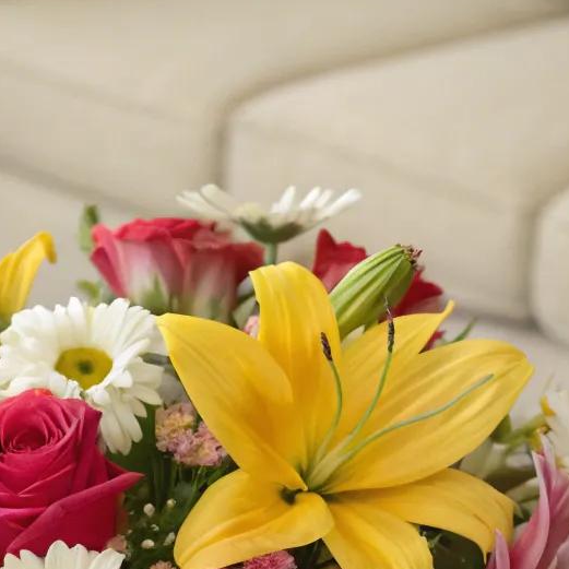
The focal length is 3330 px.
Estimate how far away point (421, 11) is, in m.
3.312
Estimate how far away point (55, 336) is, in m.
1.485
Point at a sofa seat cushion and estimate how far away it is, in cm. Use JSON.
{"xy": [185, 55], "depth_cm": 315.3}
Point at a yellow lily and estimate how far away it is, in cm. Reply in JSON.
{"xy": [341, 442], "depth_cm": 143.5}
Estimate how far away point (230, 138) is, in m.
3.076
